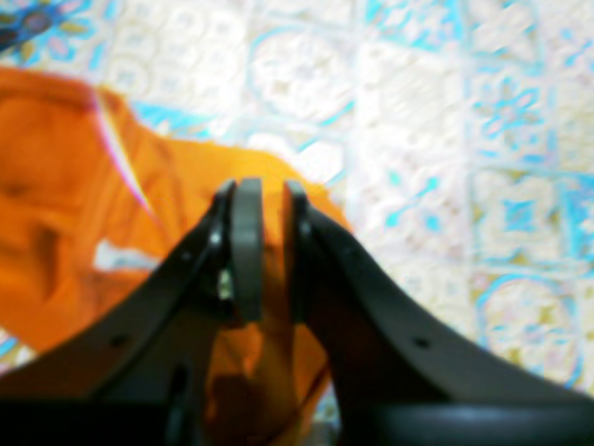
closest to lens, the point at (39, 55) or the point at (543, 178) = point at (39, 55)
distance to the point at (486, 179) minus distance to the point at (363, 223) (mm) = 38
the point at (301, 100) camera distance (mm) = 239
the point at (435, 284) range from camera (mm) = 237
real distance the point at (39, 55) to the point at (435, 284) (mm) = 292
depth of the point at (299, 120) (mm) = 234
